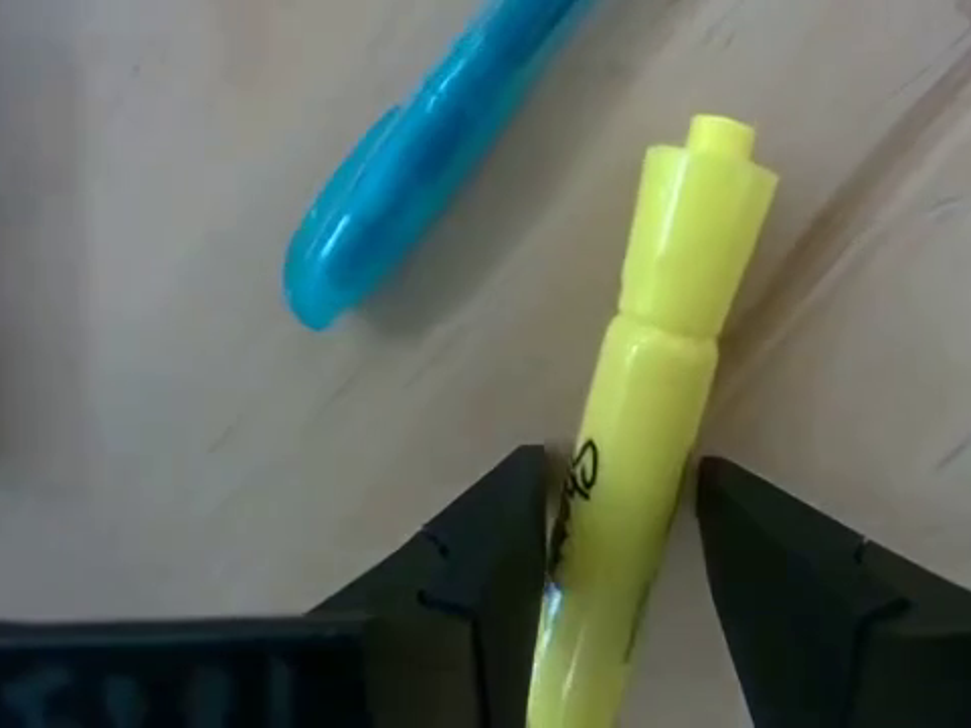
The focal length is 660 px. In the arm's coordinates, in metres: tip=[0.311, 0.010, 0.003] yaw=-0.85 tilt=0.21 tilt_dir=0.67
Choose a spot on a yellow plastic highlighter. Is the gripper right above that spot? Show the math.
Yellow plastic highlighter: pixel (652, 385)
Going straight down, the gripper lands at: (626, 483)
Error right in the image ≈ 0.000 m
Error up in the image ≈ 0.021 m
Image right, in the arm's axes = (cos(yaw), sin(yaw)) = (cos(-0.85), sin(-0.85)) = (0.660, -0.751)
Image up, in the arm's axes = (-sin(yaw), cos(yaw)) = (0.751, 0.660)
Move = error right × image right + error up × image up = 0.000 × (0.660, -0.751) + 0.021 × (0.751, 0.660) = (0.016, 0.014) m
New position = tip + move = (0.311, 0.010) + (0.016, 0.014) = (0.327, 0.024) m
Length of the move = √(0.016² + 0.014²) = 0.021 m
Lined up (within 0.02 m)? 0.021 ≥ 0.02, so no
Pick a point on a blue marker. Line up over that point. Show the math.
Blue marker: pixel (399, 183)
Going straight down, the gripper lands at: (626, 483)
Error right in the image ≈ -0.031 m
Error up in the image ≈ 0.046 m
Image right, in the arm's axes = (cos(yaw), sin(yaw)) = (cos(-0.85), sin(-0.85)) = (0.660, -0.751)
Image up, in the arm's axes = (-sin(yaw), cos(yaw)) = (0.751, 0.660)
Move = error right × image right + error up × image up = -0.031 × (0.660, -0.751) + 0.046 × (0.751, 0.660) = (0.014, 0.054) m
New position = tip + move = (0.311, 0.010) + (0.014, 0.054) = (0.325, 0.064) m
Length of the move = √(0.014² + 0.054²) = 0.056 m
Already lined up (within 0.02 m)? 0.056 ≥ 0.02, so no
